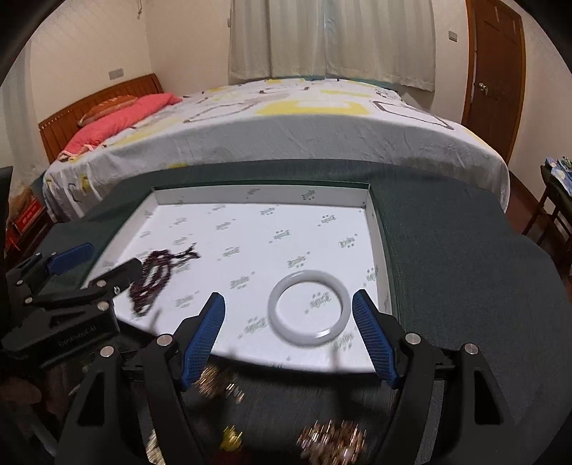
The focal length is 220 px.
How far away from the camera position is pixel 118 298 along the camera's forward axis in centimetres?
19.0

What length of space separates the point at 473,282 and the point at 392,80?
1.702 m

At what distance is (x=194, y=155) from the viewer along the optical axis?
45.8 centimetres

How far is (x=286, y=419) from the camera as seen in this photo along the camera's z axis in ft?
0.380

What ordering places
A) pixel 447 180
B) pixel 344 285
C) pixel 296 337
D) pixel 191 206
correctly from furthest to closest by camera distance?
pixel 447 180 > pixel 191 206 > pixel 344 285 > pixel 296 337

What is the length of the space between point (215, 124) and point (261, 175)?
197mm

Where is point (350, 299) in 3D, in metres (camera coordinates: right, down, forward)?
(0.052, 0.050, 0.177)

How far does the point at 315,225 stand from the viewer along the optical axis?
25.1 centimetres

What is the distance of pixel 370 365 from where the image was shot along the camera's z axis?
0.138 meters

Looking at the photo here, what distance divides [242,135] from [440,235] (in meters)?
0.408

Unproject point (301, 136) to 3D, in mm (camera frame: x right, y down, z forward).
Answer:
(25, -203, 398)

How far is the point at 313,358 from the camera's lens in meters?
0.148

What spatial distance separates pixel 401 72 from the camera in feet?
3.675

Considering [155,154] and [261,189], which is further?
[155,154]

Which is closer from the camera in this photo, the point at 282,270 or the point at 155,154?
the point at 282,270

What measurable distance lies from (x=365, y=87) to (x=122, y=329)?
1458 millimetres

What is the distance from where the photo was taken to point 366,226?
0.243 metres

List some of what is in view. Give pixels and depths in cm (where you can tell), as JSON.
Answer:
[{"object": "tabletop", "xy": [447, 250], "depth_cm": 21.4}, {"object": "white bangle", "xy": [309, 308]}]
